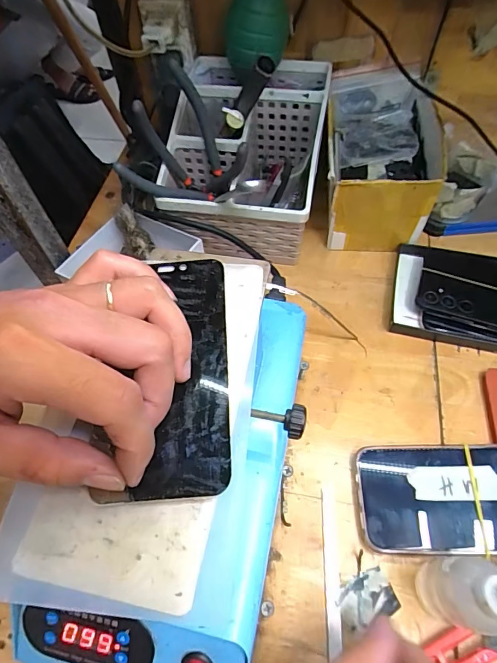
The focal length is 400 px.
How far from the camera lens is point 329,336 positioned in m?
0.377

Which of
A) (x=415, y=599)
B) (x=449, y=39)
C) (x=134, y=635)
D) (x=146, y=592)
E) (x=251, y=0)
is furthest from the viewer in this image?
(x=449, y=39)

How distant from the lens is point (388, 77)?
0.415 m

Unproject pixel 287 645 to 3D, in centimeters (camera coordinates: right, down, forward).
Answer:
(2.5, 20.4, 25.8)

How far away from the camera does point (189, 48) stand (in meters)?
0.433

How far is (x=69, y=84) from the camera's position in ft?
6.007

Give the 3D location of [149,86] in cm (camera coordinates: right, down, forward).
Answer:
(-12.3, -30.7, 49.8)

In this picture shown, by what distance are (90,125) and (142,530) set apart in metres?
1.894

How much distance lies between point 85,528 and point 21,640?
11.4cm

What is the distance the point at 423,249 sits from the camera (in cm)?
40.3

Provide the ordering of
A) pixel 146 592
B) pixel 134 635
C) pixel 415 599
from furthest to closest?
1. pixel 415 599
2. pixel 134 635
3. pixel 146 592

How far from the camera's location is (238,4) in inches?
13.99

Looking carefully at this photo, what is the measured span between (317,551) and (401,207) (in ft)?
0.976

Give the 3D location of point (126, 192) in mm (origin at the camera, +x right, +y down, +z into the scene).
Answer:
(-137, -156, 447)

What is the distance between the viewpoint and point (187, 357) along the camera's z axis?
19.6 centimetres

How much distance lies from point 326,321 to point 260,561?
228 millimetres

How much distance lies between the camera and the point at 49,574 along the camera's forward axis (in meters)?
0.168

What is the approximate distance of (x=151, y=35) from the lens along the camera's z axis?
0.384m

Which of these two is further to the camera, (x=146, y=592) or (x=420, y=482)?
(x=420, y=482)

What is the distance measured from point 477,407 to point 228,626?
0.835 feet

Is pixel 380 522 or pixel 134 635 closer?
pixel 134 635

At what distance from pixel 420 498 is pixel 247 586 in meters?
0.148
